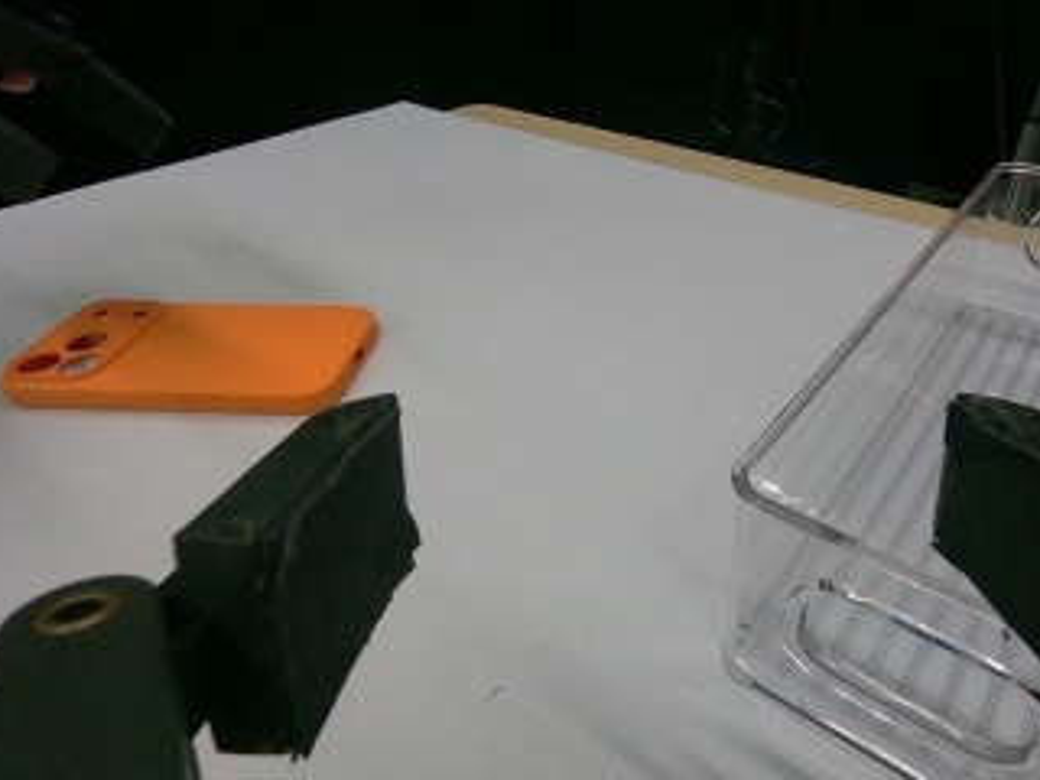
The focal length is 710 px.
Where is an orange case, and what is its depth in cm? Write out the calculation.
Position in the image: (193, 352)
Opposite edges: (24, 353), (362, 361)
Apparent size = √((362 − 24)² + (361 − 353)²) = 338 px
Real size ≈ 15.2 cm
Depth = focal length × real size / apparent size = 710 × 15.2 / 338 = 31.9 cm
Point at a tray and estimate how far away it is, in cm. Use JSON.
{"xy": [1031, 375], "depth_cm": 31.1}
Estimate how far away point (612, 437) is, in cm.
28.6
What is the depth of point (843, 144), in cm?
189.7
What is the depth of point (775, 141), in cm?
203.9
